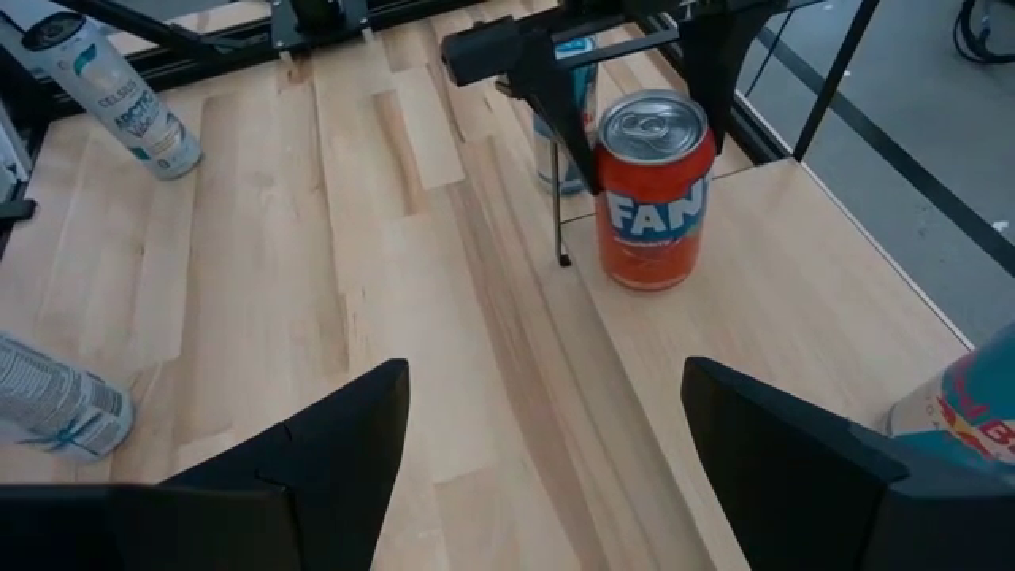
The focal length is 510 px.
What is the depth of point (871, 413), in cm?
29.0
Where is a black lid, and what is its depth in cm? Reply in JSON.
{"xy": [51, 32], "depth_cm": 42.9}
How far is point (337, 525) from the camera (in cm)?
7.1
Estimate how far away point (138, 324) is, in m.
0.444
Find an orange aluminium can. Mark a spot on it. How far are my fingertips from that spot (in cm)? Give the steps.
Where the fingertips would meet: at (554, 374), depth ≈ 10.9 cm
Orange aluminium can: at (657, 143), depth ≈ 25.8 cm
Forward = object depth − fingertip depth = 25.8 − 10.9 = 14.9 cm
Right of the fingertips ≈ 6.7 cm
Down from the fingertips ≈ -9.1 cm
Distance = √(forward² + right² + down²) = √(14.9² + 6.7² + (-9.1)²) = 18.7 cm
